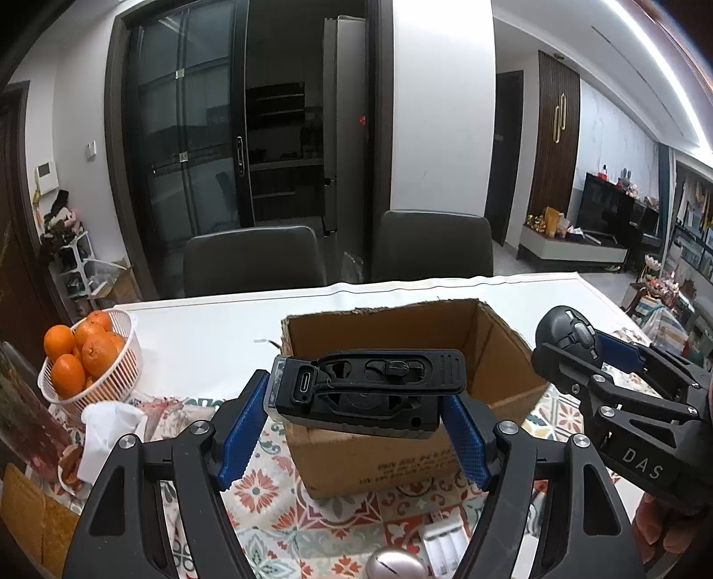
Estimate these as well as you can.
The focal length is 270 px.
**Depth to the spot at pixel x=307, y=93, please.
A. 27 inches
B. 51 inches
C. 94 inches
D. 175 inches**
C. 94 inches

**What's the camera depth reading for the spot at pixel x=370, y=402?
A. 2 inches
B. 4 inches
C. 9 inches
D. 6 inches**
B. 4 inches

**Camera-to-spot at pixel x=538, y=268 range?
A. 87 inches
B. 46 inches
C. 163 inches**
A. 87 inches

